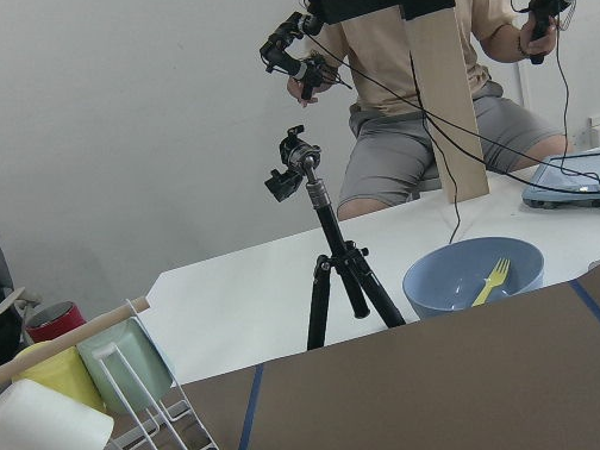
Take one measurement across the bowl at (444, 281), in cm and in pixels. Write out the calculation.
Physical size: about 19.4 cm
Opposite edges: (403, 289), (542, 255)
Size in pixels = sqrt((542 - 403)^2 + (289 - 255)^2) = 143 px
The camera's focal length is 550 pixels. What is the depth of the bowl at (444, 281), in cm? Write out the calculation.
Distance = focal length * physical size / size in pixels = 550 * 19.4 / 143 = 74.6 cm
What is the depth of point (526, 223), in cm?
104.9
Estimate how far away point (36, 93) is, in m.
2.156
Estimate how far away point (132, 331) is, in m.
0.522
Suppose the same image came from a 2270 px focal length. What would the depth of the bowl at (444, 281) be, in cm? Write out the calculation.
Distance = focal length * physical size / size in pixels = 2270 * 19.4 / 143 = 308.0 cm
